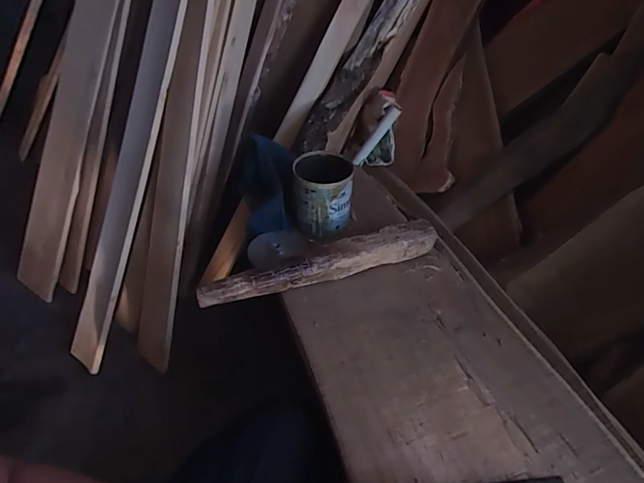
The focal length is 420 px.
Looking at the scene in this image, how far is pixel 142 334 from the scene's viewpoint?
85.7cm

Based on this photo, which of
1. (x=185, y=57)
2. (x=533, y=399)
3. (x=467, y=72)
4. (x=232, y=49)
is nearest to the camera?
(x=533, y=399)

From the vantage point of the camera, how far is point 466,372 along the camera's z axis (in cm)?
55.1

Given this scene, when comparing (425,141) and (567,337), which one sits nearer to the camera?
(567,337)

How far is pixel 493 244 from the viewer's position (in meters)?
0.762

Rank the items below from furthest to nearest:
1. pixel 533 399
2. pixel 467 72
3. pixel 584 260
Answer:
1. pixel 467 72
2. pixel 584 260
3. pixel 533 399

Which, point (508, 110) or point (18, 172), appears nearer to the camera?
point (508, 110)

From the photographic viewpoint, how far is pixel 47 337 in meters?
0.880

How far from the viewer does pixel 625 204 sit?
1.971 feet

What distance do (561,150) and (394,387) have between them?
20.16 inches

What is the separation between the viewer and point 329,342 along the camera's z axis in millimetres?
579

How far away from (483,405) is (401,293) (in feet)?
0.630

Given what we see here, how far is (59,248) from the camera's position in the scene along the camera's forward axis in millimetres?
963

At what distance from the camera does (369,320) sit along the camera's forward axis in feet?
1.991

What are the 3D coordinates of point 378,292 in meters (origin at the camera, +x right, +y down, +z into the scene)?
(0.087, 0.077, 0.644)

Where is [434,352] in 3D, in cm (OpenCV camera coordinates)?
(15.3, 15.0, 57.2)

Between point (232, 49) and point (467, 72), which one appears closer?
point (232, 49)

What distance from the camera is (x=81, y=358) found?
0.829 meters

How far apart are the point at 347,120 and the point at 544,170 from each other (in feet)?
1.310

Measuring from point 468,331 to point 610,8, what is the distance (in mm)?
697

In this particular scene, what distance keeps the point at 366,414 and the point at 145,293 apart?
54.1cm

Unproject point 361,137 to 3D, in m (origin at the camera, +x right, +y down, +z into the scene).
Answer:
(0.098, -0.254, 1.038)

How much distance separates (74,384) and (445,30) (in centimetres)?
110.8
